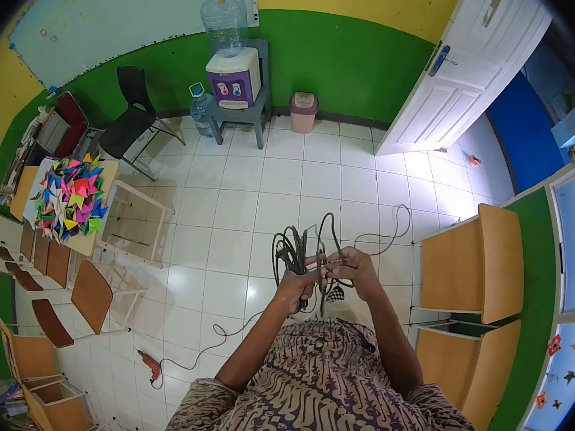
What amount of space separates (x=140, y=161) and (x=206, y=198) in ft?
2.79

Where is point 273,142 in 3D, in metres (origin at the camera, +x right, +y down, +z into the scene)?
(-0.115, -0.595, 1.728)

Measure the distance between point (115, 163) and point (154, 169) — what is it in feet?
2.96

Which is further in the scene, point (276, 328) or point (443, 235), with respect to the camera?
point (443, 235)

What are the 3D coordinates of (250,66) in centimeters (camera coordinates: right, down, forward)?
(-21.3, -90.2, 109.7)

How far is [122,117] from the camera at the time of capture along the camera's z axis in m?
1.35

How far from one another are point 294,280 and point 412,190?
158.7 cm

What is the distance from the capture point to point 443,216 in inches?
61.53

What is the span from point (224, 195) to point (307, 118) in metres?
0.87

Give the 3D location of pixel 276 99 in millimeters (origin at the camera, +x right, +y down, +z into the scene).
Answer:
(-91, -982, 1692)

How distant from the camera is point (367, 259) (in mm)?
453

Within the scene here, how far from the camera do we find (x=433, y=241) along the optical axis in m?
1.03

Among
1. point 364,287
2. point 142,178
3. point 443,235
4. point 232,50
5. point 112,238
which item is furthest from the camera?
point 142,178

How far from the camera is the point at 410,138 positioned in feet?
5.01

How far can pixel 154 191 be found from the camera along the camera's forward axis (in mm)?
1600

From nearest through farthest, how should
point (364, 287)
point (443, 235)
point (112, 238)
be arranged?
point (364, 287), point (443, 235), point (112, 238)

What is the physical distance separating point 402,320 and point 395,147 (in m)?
1.34

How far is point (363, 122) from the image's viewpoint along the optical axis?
1781 millimetres

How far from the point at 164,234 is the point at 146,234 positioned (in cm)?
21.0

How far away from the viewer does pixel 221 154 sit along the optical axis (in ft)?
5.54

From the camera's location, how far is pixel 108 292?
0.93 meters

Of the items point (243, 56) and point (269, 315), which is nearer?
point (269, 315)

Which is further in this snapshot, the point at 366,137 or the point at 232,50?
the point at 366,137
